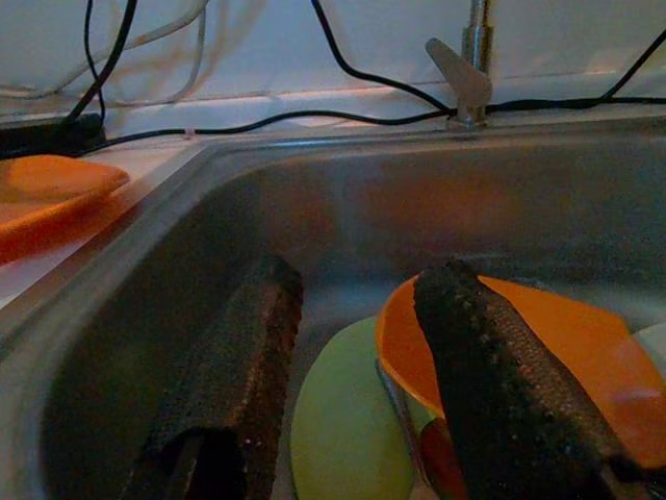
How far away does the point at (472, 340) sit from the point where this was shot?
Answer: About 2.9 in
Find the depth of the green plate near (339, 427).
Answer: About 12.2 in
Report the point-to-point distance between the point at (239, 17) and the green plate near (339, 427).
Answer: About 15.7 in
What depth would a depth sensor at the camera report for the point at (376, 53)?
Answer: About 17.1 in
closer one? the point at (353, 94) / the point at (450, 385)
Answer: The point at (450, 385)
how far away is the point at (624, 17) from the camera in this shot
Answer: About 16.1 in
